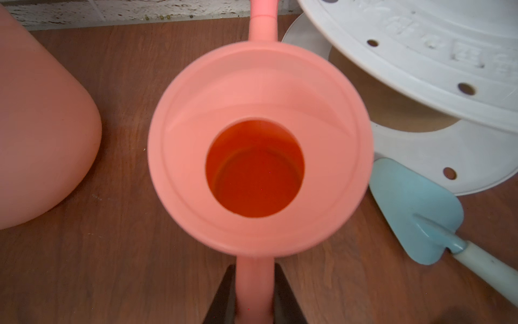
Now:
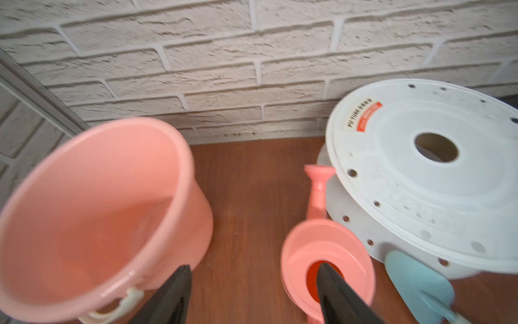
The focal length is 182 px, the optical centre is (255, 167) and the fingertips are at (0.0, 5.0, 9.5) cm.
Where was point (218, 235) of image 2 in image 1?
[114, 153]
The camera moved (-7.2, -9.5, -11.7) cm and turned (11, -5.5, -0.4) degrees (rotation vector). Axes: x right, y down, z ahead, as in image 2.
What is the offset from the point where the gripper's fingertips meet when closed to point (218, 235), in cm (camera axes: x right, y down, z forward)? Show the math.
Same point in image 1: (114, 153)
Lens distortion: small
With the camera's turn undone = (114, 153) rotated by (-11, 5.5, 0.4) degrees = (140, 187)
Disparity in x = 140 - 218 = -78 px
Pixels from centre = 140 - 255 = -115 px
Depth = (focal length × move right - pixels from centre × move ahead) / disparity = (182 × (-7.2) - (-115) × (-11.7)) / (-78) = (-1310.4 - 1345.5) / (-78) = -2655.9 / (-78) = 34.1 cm
Right of the camera ≈ -6.9 cm
Down from the camera ≈ 12.0 cm
Offset = (right, down, depth) - fingertips = (-6.9, 12.0, 34.1) - (0.0, 5.0, 9.5) = (-6.9, 7.0, 24.6) cm
Between the fingers? no
